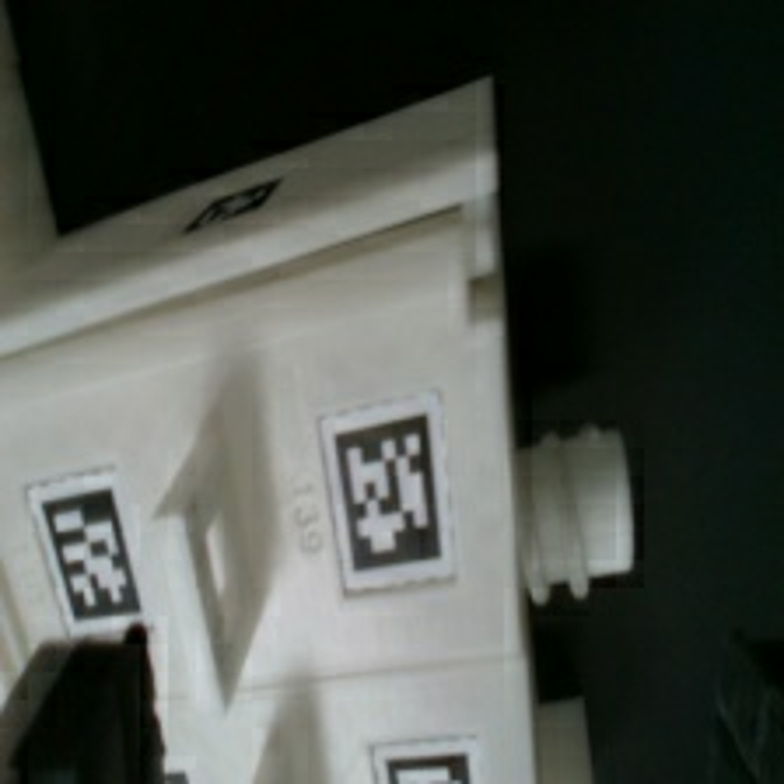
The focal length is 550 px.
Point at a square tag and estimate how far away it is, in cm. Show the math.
Pixel: (386, 460)
Edge pixels: (334, 501), (445, 484)
Size in the image = √((445 − 334)² + (501 − 484)²) = 112 px
Real size ≈ 2.4 cm
Distance = focal length × real size / size in the image = 550 × 2.4 / 112 = 11.8 cm
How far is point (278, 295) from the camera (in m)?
0.11
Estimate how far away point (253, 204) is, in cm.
12.6
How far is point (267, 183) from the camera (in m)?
0.14
